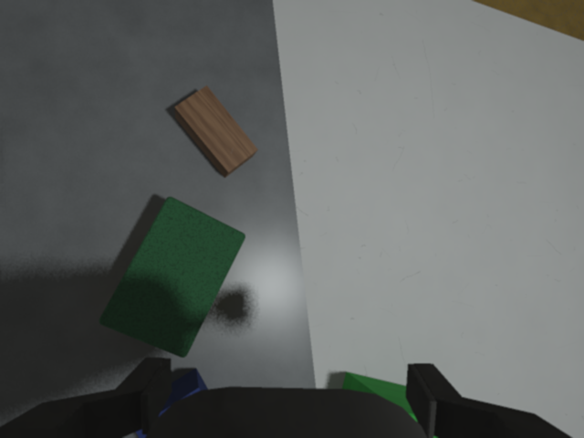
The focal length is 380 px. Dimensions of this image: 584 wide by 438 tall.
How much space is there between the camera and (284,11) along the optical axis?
0.312 meters

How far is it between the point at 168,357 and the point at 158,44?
228mm

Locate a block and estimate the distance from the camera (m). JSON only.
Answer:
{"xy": [214, 130], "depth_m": 0.265}

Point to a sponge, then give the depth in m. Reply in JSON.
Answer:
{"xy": [173, 278], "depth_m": 0.238}

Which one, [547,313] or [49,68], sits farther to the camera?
[547,313]

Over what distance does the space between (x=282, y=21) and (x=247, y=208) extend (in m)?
0.158

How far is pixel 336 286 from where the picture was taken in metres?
0.306

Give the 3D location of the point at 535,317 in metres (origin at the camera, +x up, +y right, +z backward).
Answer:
(-0.094, 0.233, -0.361)

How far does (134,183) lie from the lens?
0.880 ft

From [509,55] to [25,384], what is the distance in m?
0.492

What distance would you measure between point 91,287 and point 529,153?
1.333 ft

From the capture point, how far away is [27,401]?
24.0 centimetres

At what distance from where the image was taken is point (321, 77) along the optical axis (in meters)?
0.317

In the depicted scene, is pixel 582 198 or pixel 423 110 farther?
pixel 582 198

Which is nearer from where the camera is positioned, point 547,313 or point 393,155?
point 393,155

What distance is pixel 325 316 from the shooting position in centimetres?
30.1

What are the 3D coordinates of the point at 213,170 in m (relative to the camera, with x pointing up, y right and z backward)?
(0.037, -0.059, -0.285)

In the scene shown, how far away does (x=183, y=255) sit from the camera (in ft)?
0.791

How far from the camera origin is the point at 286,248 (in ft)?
0.972
